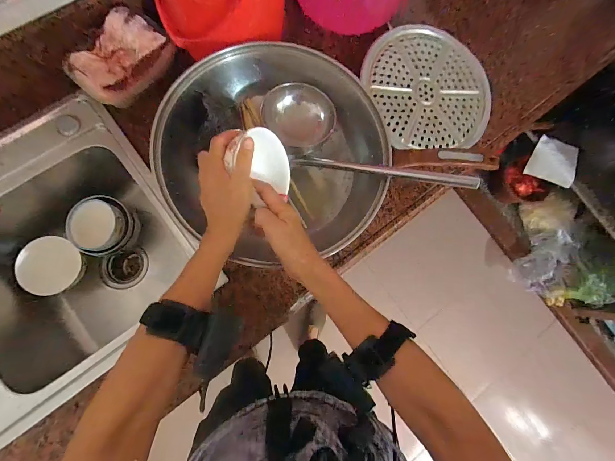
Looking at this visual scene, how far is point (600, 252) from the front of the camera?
954 mm

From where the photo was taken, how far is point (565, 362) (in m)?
1.156

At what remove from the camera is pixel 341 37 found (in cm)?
56.4

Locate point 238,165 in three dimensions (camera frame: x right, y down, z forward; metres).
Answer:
(-0.084, -0.078, 0.341)

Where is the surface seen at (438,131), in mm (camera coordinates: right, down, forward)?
(253, -190, 544)

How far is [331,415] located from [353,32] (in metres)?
0.670

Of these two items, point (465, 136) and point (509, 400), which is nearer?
point (465, 136)

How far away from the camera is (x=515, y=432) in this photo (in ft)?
3.893

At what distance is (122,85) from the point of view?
1.527 feet

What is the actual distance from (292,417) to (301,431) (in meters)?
0.020

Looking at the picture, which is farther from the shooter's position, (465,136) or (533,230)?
(533,230)

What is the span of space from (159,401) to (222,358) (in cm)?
18.6

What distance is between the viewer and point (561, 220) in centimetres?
105.4

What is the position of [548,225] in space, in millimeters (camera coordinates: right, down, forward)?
(930, -19, 1087)

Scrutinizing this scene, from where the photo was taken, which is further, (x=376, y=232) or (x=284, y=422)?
(x=376, y=232)

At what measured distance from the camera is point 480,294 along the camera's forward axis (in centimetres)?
129.7

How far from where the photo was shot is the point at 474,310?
132.4cm

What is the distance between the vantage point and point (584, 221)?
0.994m

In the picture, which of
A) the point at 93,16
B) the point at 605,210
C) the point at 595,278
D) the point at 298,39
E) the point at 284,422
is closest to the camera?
the point at 284,422

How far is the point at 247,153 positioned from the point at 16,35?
42.0 cm

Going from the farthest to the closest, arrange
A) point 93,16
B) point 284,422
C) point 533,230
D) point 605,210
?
point 533,230 > point 605,210 > point 93,16 > point 284,422

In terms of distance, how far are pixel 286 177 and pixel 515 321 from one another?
1287mm

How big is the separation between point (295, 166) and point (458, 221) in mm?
1133
